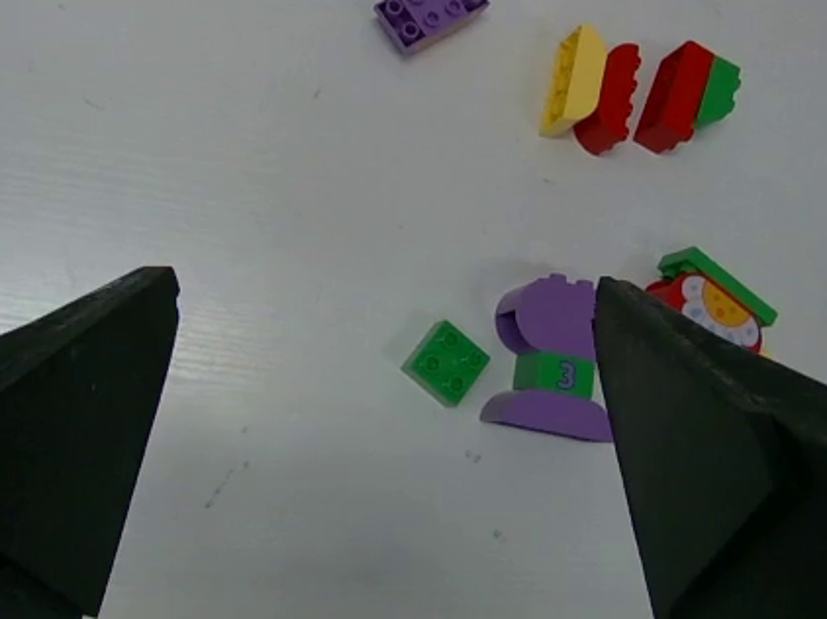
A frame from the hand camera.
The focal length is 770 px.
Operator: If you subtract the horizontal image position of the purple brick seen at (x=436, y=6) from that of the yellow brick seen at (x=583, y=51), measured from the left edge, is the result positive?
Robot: yes
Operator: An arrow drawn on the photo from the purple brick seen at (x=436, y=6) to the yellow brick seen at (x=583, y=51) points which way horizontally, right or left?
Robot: right
